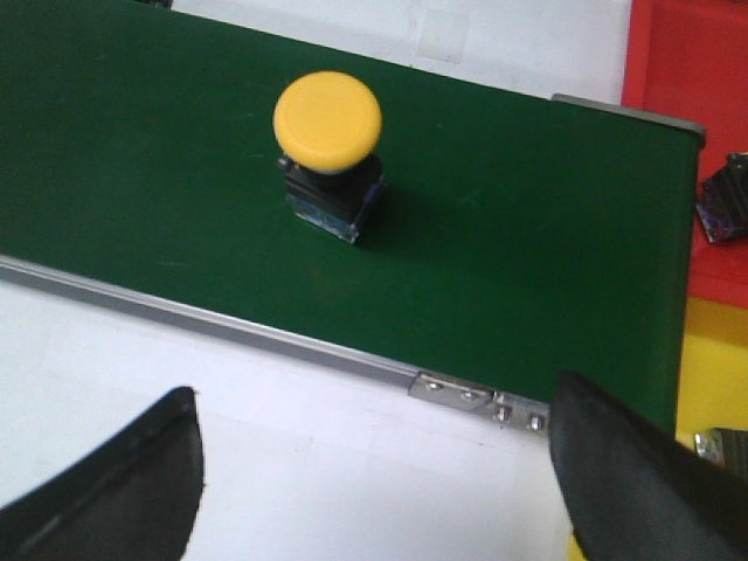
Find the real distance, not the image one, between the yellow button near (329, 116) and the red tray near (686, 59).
Approximately 0.31 meters
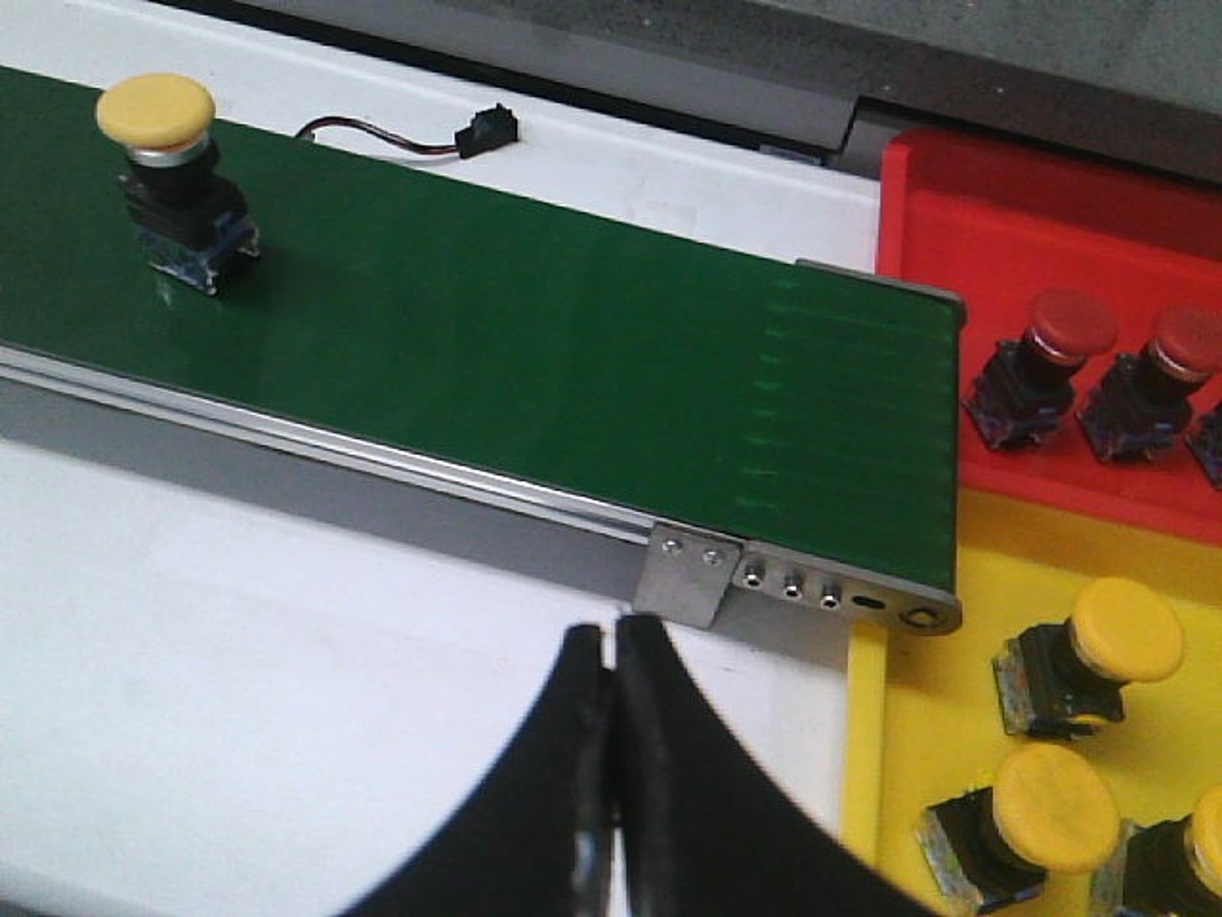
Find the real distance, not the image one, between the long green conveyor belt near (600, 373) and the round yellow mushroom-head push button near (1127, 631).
Approximately 0.21 meters
